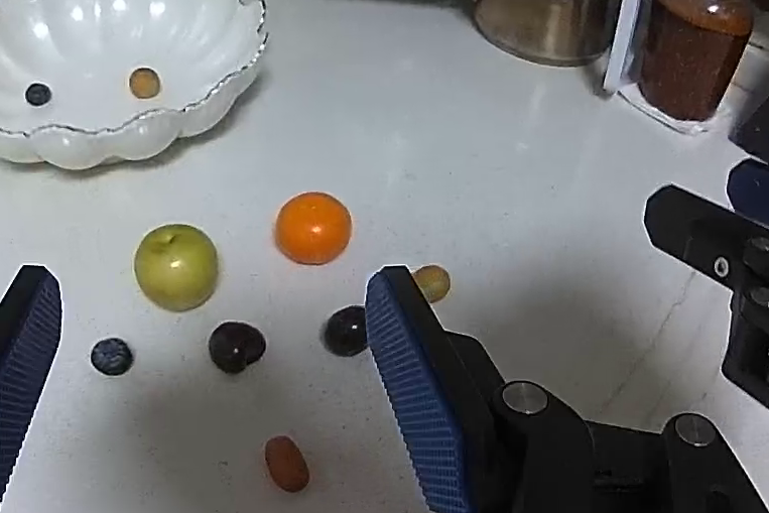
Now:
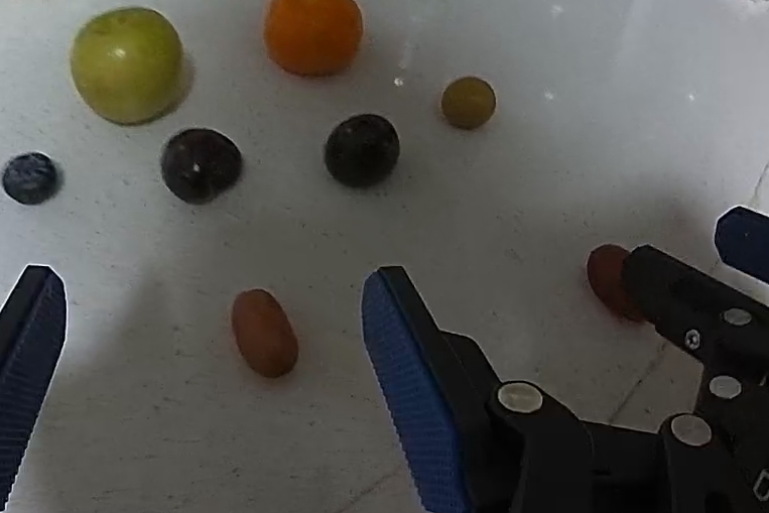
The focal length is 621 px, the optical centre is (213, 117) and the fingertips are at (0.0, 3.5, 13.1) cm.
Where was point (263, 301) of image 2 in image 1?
[285, 444]
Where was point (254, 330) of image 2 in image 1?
[279, 462]
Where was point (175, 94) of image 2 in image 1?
[212, 286]
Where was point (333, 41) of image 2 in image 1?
[330, 242]
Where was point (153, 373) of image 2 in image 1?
[207, 494]
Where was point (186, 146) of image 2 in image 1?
[226, 335]
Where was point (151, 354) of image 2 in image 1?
[205, 481]
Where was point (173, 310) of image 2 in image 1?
[221, 452]
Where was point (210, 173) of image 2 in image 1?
[244, 355]
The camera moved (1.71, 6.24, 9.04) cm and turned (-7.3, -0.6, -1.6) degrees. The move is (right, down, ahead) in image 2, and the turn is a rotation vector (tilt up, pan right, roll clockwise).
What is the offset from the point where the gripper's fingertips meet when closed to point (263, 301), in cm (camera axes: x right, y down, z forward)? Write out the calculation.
Match in image 1: (285, 444)
Lens distortion: too large to triangulate
Depth ≈ 18.3 cm
Right of the camera ≈ 1.5 cm
Down from the camera ≈ 5.6 cm
From the fingertips = (right, down, depth) − fingertips = (1.5, 5.6, 18.3) − (0.0, 3.5, 13.1) = (1.5, 2.1, 5.2) cm
Between the fingers? no
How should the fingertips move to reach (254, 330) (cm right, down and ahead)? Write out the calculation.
Match in image 1: (279, 462)
Lens distortion: too large to triangulate
Depth ≈ 17.5 cm
Right of the camera ≈ 1.2 cm
Down from the camera ≈ 6.2 cm
From the fingertips = (right, down, depth) − fingertips = (1.2, 6.2, 17.5) − (0.0, 3.5, 13.1) = (1.2, 2.7, 4.4) cm
Between the fingers? no
